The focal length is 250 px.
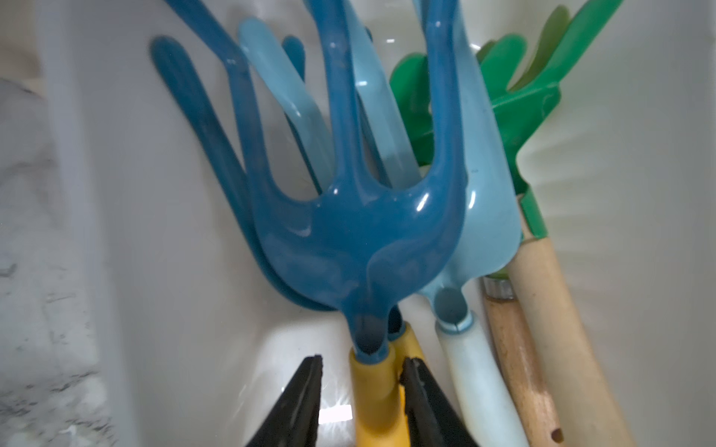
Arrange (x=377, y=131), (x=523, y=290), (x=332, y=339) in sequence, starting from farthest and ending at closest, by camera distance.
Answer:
1. (x=332, y=339)
2. (x=523, y=290)
3. (x=377, y=131)

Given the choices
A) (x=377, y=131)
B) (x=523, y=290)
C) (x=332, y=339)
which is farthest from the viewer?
(x=332, y=339)

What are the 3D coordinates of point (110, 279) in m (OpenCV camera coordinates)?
(-0.109, 0.021, 0.108)

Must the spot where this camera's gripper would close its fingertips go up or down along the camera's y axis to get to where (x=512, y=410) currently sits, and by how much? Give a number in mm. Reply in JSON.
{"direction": "down", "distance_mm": 23}

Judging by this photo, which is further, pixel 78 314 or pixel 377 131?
pixel 78 314

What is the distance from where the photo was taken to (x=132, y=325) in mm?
111

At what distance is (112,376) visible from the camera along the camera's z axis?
11.1 centimetres

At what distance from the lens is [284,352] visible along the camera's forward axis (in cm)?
12.0

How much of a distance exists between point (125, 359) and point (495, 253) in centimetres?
16.0

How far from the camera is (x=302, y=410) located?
0.07 metres

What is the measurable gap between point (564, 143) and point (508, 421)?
0.389ft

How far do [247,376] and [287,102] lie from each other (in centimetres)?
11.4

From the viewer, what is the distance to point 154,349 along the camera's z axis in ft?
0.37

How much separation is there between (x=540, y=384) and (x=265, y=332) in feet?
0.42

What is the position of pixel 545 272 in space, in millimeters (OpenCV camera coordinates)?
(71, 16, 97)

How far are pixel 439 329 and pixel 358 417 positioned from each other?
0.04 meters

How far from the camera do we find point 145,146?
10.7 cm

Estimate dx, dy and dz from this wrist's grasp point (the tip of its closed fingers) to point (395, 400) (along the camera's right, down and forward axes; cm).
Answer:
(1.2, 0.9, -0.3)

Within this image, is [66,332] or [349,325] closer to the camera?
[349,325]

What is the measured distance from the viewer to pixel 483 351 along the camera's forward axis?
10.1 cm

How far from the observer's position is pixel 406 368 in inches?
3.51

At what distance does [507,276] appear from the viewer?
4.40 inches

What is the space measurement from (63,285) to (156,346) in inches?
1.73

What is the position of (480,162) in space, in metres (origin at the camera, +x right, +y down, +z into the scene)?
(0.038, -0.019, 0.079)

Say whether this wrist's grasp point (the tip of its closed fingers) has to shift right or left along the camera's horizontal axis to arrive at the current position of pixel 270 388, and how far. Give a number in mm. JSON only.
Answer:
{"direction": "left", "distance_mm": 44}

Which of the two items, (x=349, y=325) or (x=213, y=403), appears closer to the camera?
(x=349, y=325)

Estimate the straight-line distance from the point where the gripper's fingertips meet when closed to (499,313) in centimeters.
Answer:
6.8
